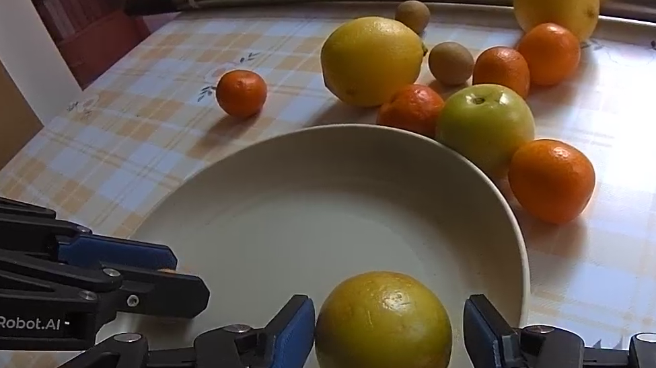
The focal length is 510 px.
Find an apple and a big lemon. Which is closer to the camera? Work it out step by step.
Apple: pixel (485, 129), depth ≈ 22.3 cm
Big lemon: pixel (373, 60), depth ≈ 28.2 cm
Compare the depths: 22.3 < 28.2
Closer: apple
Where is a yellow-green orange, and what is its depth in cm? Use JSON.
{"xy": [384, 338], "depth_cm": 12.8}
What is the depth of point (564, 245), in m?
0.211
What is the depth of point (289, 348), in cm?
10.9
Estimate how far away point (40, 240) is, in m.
0.190
